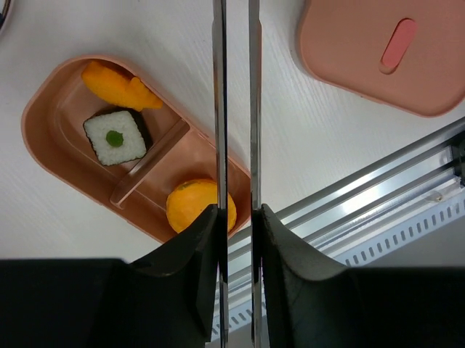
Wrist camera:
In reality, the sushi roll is 2 inches wide.
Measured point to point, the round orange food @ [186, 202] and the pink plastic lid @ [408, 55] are 10 inches apart.
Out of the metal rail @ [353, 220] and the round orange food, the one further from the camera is the metal rail.
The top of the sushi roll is 1 inch above the table.
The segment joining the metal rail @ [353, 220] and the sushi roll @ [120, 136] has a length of 11 inches.
